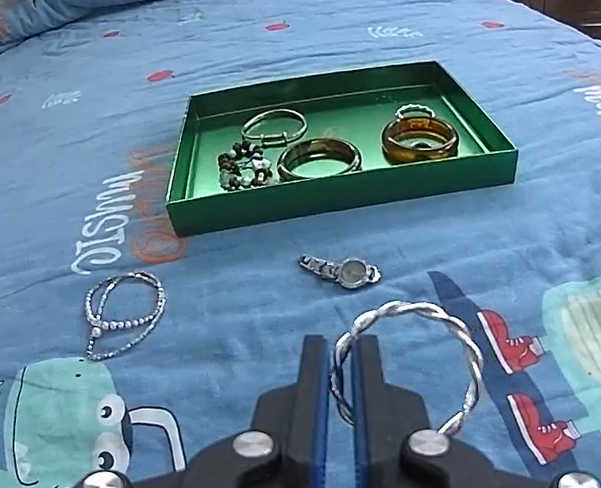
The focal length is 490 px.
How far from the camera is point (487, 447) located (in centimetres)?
24.0

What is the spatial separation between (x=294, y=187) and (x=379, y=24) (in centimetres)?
54.1

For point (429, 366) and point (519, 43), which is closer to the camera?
point (429, 366)

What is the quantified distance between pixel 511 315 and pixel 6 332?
390 millimetres

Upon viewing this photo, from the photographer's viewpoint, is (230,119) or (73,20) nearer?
(230,119)

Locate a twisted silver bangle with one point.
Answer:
(433, 314)

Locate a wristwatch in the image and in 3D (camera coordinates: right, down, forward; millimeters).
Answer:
(343, 270), at (30, 19, 345)

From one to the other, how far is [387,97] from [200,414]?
1.362 ft

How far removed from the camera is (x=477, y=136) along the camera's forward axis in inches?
17.97

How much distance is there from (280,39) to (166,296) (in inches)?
21.84

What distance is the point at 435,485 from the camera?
0.236ft

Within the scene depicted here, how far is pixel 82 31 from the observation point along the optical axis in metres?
1.108

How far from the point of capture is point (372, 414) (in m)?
0.089

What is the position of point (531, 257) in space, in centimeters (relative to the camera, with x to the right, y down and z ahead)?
(16.9, 1.1, 33.1)

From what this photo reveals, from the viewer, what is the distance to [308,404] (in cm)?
9.4

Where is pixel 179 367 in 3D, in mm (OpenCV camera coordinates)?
(-81, 83, 312)

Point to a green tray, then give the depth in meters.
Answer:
[348, 201], 0.396 meters

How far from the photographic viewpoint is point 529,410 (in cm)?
25.0

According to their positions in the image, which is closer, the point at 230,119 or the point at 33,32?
the point at 230,119

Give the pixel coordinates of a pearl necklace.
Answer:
(121, 315)

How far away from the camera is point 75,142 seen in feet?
1.903
